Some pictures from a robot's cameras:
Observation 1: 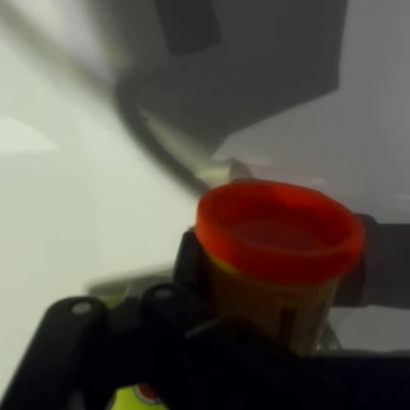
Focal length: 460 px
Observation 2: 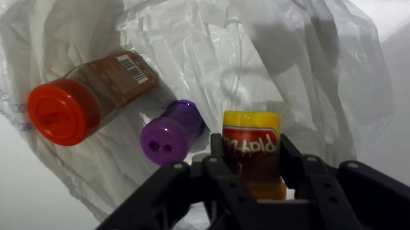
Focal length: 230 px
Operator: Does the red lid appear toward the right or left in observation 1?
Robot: right
